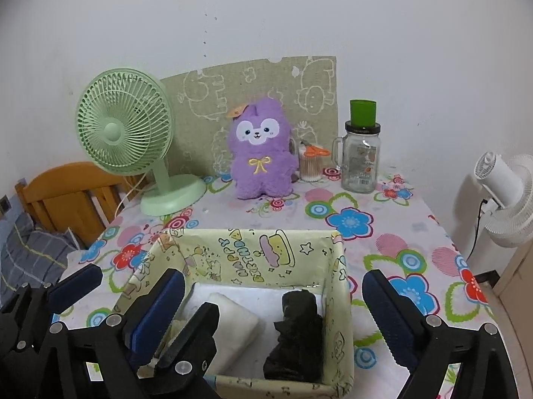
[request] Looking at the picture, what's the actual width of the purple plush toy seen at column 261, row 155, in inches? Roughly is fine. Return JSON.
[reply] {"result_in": 5}
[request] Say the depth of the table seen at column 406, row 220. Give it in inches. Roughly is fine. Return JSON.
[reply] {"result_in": 14}
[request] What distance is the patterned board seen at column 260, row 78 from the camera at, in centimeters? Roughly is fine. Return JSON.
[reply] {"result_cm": 48}
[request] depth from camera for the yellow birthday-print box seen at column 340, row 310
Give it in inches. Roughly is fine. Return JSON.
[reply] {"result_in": 6}
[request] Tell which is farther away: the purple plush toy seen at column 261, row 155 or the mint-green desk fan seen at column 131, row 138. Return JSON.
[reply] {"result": "purple plush toy"}
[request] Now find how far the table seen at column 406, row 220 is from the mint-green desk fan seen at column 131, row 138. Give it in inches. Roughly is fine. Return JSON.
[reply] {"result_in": 20}
